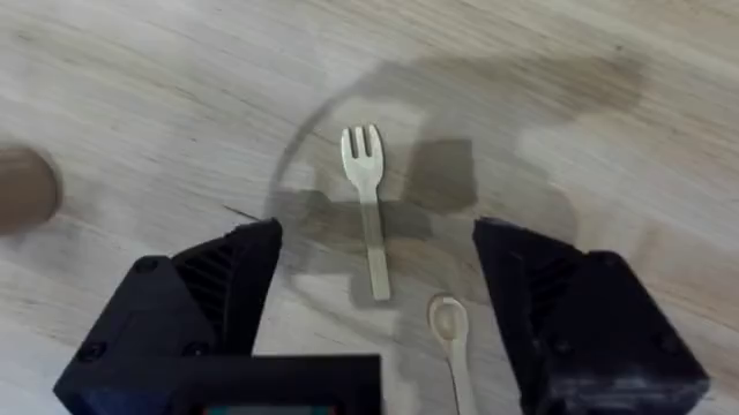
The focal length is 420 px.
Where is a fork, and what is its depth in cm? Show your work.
Pixel: (363, 163)
Edges: (358, 127), (380, 300)
Span in the image = √((380 − 358)² + (300 − 127)²) = 174 px
True span ≈ 11.3 cm
Depth = focal length × true span ÷ span in the image = 420 × 11.3 ÷ 174 = 27.3 cm
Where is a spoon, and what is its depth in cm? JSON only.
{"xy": [447, 312], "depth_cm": 27.8}
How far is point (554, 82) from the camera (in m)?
0.25
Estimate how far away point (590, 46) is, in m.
0.25
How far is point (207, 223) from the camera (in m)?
0.28
